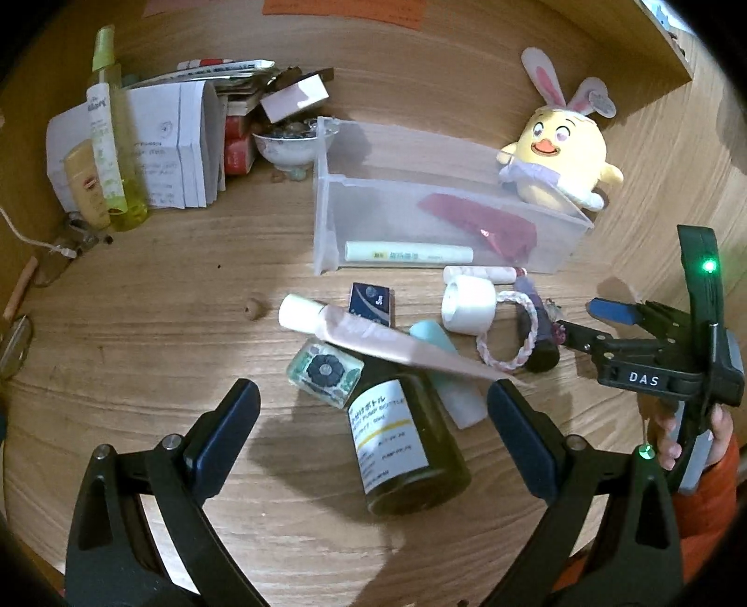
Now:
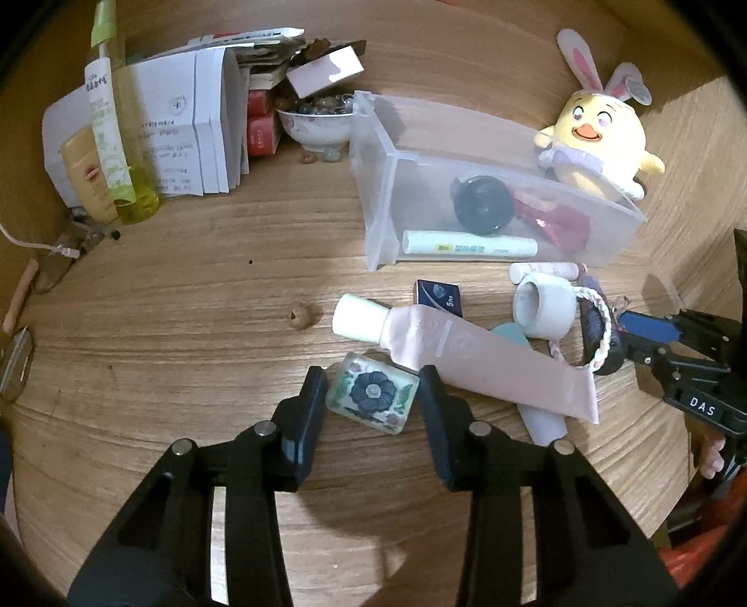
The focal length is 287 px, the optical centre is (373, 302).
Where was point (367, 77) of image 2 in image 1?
[337, 101]
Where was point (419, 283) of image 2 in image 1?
[354, 285]
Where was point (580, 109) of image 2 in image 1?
[540, 124]
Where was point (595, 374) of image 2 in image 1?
[522, 370]
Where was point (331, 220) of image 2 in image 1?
[289, 232]
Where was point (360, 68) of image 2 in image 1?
[325, 95]
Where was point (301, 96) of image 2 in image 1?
[273, 121]
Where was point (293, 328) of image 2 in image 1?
[247, 319]
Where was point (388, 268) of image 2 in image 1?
[330, 273]
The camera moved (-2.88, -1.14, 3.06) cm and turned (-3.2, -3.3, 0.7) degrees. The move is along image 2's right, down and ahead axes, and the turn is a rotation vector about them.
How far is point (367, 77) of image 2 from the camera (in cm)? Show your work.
Same point in image 1: (337, 101)
Lens distortion: too large to triangulate
Depth ≈ 27.8 cm
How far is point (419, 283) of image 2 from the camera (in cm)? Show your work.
Same point in image 1: (354, 285)
Lens distortion: small
Without the rotation = (354, 285) rotated by (3.2, 3.3, -0.7) degrees = (370, 269)
Shift in x = 370 - 419 = -49 px
Pixels from centre = 370 - 373 = -3 px
Depth = (focal length · move right - pixels from centre · move ahead) / shift = (287 · (-2.88) - (-3) · 3.06) / (-49) = (-826.56 - (-9.18)) / (-49) = -817.38 / (-49) = 16.7 cm
